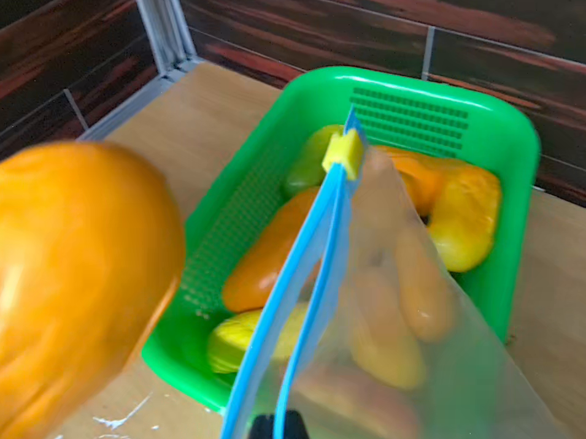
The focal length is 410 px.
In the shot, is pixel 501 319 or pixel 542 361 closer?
pixel 501 319

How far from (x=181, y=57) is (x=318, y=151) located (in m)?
0.40

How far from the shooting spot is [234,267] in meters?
0.42

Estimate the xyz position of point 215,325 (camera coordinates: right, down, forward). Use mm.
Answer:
(-75, 94, 394)

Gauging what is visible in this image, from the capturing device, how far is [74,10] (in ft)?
1.90

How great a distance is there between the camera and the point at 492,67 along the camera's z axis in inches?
16.82

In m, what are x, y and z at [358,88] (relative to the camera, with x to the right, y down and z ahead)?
(0.076, -0.143, 0.482)

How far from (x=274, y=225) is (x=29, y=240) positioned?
300 millimetres

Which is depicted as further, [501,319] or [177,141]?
[177,141]

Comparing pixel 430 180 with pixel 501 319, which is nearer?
pixel 501 319

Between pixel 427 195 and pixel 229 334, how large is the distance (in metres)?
0.22

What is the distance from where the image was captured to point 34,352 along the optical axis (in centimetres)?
10.4

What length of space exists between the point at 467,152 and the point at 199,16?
18.28 inches

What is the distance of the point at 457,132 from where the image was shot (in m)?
0.46

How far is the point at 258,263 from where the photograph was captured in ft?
1.26

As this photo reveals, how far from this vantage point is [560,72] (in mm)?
392

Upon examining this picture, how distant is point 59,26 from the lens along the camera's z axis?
573 millimetres
